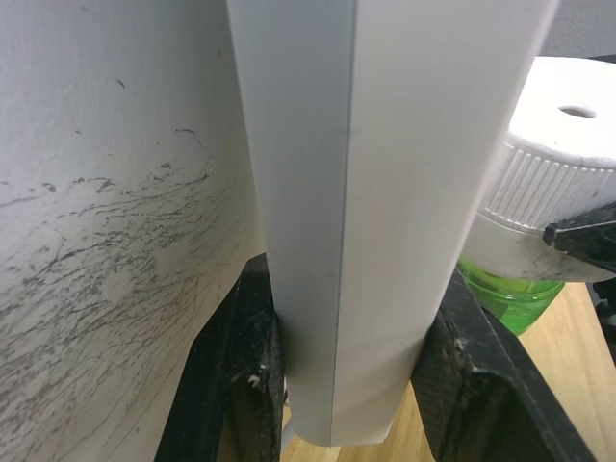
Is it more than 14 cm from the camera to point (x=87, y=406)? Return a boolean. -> False
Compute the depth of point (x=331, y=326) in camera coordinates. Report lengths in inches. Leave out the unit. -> 2.5
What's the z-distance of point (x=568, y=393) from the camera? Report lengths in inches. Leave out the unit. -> 13.1
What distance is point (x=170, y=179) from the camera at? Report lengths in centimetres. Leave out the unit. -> 8.0
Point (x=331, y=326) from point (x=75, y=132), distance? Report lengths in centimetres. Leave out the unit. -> 5.3
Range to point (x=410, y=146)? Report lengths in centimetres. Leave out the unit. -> 4.9
